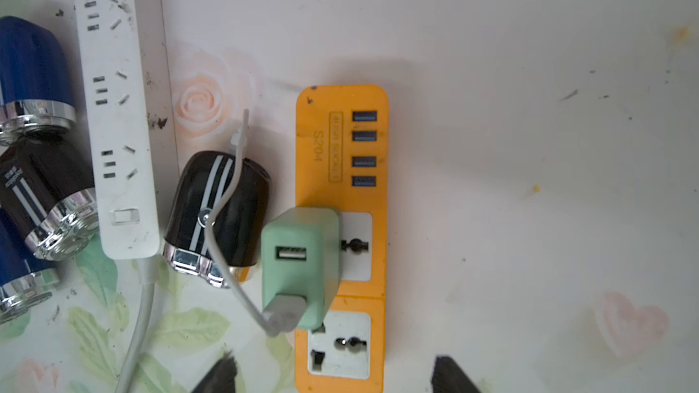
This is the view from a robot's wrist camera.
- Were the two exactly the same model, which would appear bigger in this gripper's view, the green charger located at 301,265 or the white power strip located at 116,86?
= the green charger
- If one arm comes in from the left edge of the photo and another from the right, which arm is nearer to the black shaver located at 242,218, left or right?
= left
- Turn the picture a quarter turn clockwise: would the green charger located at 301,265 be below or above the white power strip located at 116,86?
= below
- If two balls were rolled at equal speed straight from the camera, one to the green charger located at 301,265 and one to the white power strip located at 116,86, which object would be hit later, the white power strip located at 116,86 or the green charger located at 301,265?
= the white power strip
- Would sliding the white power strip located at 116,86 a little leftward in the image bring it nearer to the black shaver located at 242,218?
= no
